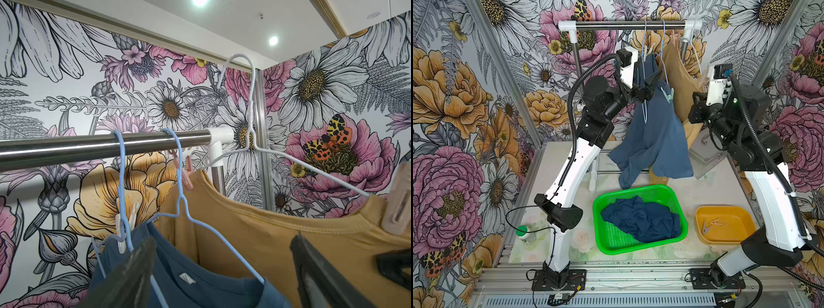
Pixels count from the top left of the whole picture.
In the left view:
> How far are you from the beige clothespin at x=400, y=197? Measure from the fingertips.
5.6 inches
